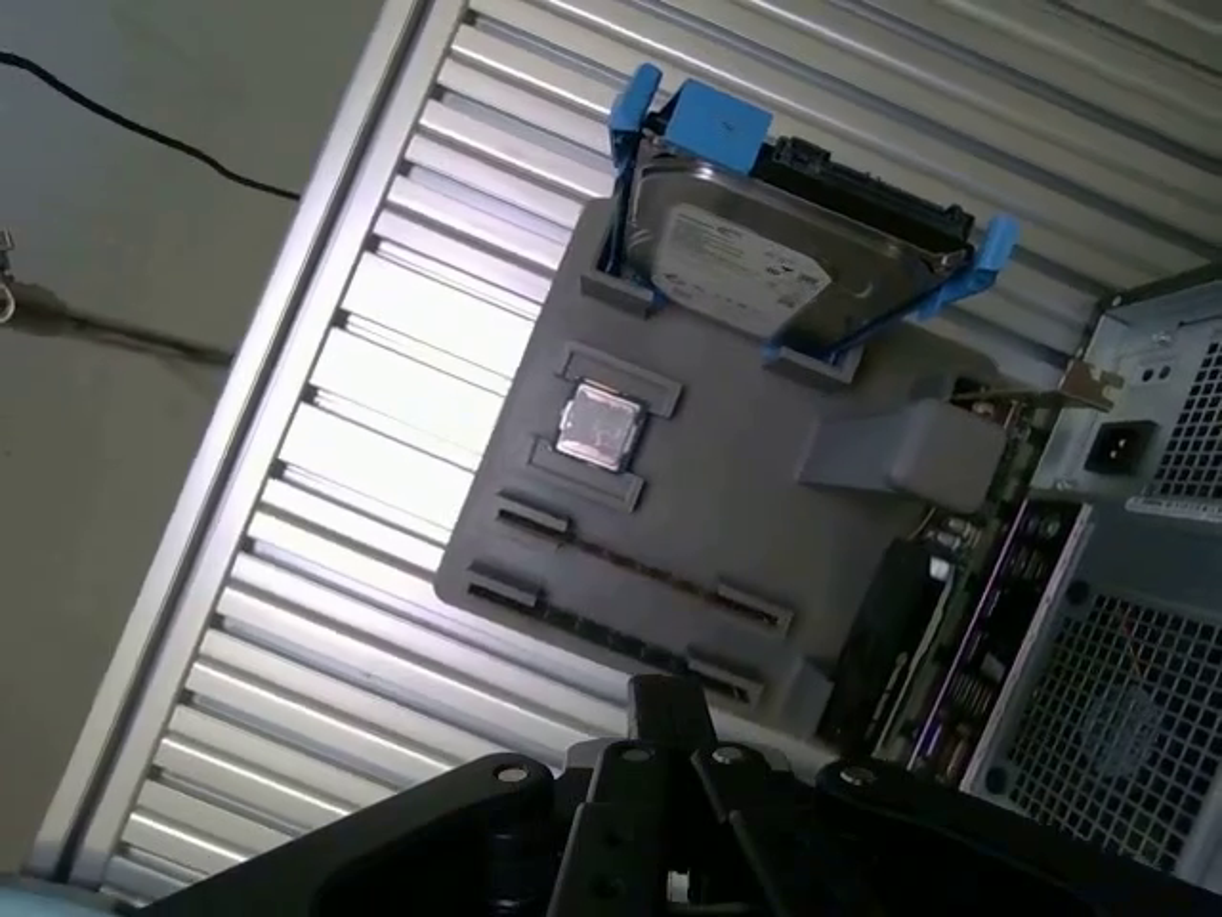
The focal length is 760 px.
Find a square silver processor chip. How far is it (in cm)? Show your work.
Location: (600, 421)
Opposite edges: (562, 412), (635, 440)
Apparent span = sqrt((635 - 562)^2 + (440 - 412)^2) = 78 px
True span ≈ 3.6 cm
Distance = focal length * true span / apparent span = 760 * 3.6 / 78 = 35.1 cm
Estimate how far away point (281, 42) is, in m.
1.131
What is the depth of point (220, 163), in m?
1.126
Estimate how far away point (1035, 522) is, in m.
0.344
